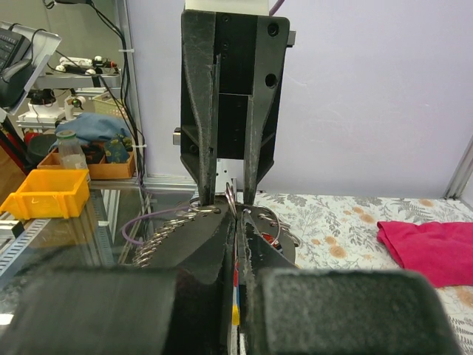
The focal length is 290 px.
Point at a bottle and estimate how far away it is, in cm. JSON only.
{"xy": [71, 154], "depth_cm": 77.7}
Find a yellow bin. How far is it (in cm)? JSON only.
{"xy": [49, 194], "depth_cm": 67.0}
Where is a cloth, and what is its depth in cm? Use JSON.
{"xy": [436, 249], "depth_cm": 64.3}
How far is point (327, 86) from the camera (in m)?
0.789
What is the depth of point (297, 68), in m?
0.765
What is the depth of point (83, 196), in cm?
75.2
